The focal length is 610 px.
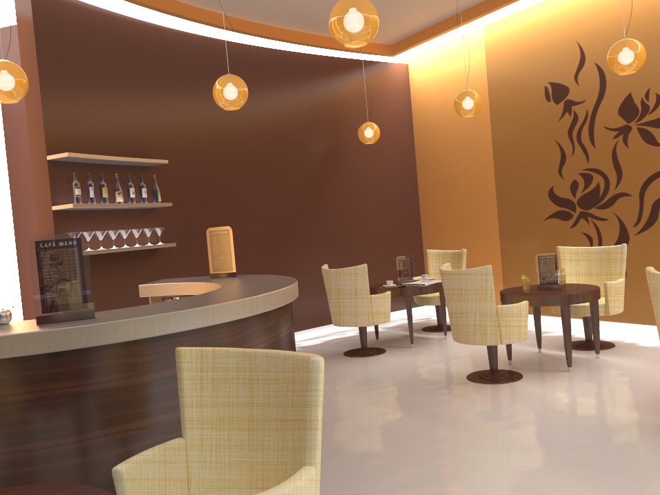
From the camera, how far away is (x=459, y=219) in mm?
8721

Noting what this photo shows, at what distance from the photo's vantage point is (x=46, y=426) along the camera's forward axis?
267 centimetres

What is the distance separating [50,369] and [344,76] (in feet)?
22.4

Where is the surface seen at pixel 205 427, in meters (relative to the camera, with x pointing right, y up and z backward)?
(-0.49, -0.70, -2.37)

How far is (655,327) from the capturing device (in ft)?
21.7

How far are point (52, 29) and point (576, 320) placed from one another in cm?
648

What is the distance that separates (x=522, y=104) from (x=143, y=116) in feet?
14.9

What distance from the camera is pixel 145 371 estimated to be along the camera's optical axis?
2851 millimetres

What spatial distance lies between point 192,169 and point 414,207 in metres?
3.73

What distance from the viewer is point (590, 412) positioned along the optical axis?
4.26 metres

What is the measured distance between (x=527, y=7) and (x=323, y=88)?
2764mm

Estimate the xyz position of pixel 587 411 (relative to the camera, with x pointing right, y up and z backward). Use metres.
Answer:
(1.79, -1.14, -4.27)

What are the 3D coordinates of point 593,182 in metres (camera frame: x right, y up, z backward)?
(2.97, 0.73, -6.94)

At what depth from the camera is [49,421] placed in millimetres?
2677

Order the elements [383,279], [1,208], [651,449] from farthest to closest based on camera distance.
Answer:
[383,279] → [1,208] → [651,449]

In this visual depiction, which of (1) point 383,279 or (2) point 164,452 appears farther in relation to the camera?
(1) point 383,279

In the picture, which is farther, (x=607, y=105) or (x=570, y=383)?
(x=607, y=105)

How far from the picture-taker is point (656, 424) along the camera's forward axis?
155 inches

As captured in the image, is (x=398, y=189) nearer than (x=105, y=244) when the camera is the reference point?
No

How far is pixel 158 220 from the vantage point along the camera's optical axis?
653 centimetres

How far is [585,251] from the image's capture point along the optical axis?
6.55 meters

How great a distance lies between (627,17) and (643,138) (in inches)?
50.1

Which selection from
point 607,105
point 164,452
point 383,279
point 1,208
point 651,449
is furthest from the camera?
point 383,279
